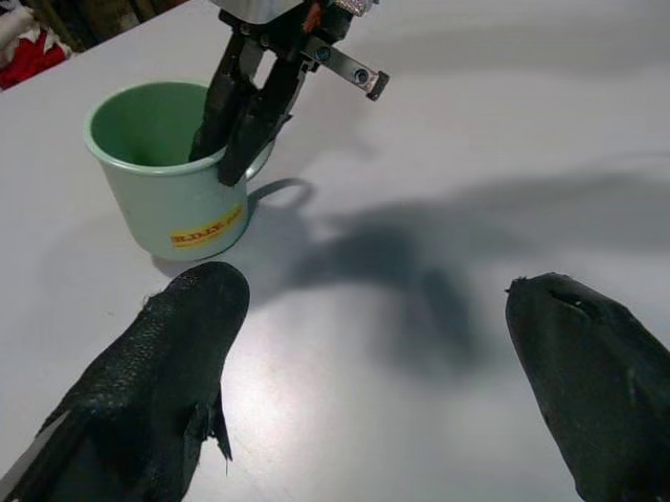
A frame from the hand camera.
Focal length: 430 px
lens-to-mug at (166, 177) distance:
0.207 m
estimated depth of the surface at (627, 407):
0.063 m
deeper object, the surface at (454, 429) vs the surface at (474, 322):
the surface at (474, 322)
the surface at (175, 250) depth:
0.250 m
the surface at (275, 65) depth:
0.194 m
